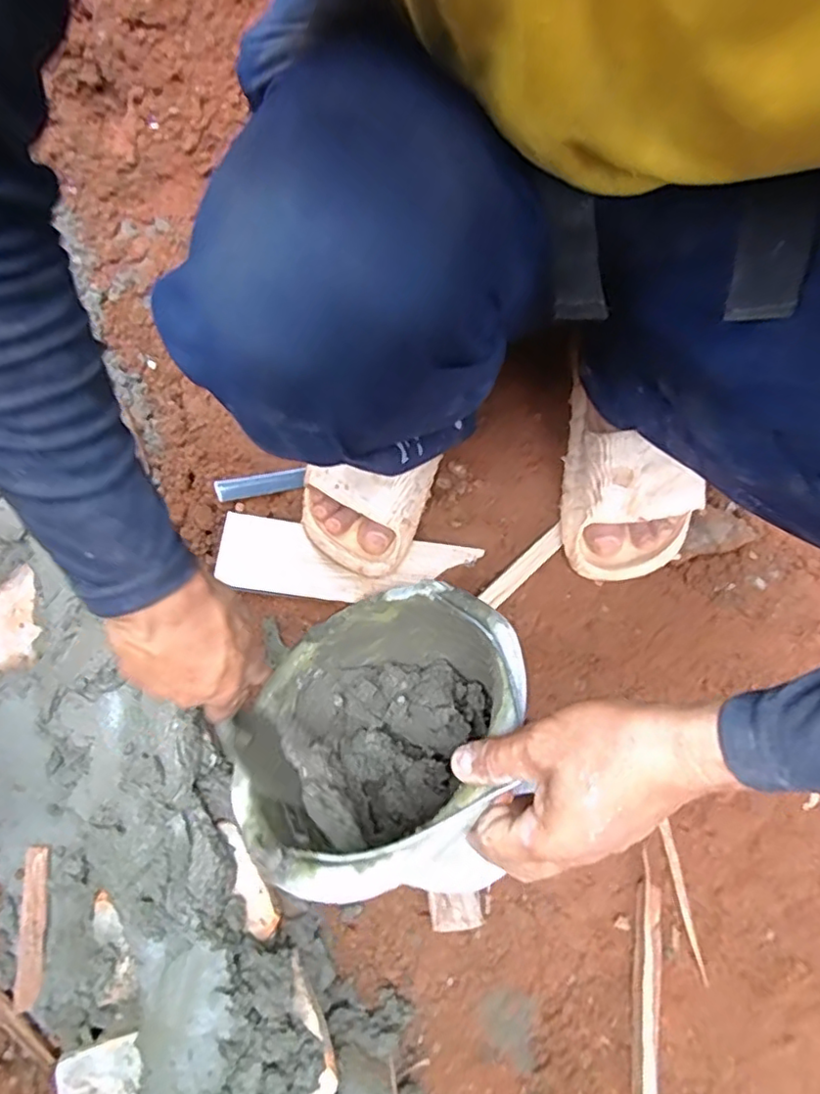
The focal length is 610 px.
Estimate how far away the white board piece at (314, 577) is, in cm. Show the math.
Edge pixels: (224, 518), (482, 557)
Actual size ≈ 26.5 cm
Size in pixels = √((482 - 224)² + (557 - 518)²) = 261 px
Depth = focal length × actual size / size in pixels = 610 × 26.5 / 261 = 61.9 cm
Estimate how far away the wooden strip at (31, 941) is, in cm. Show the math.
Edge pixels: (38, 847), (25, 1012)
Actual size ≈ 14.4 cm
Size in pixels = √((38 - 25)² + (1012 - 847)²) = 166 px
Depth = focal length × actual size / size in pixels = 610 × 14.4 / 166 = 52.9 cm
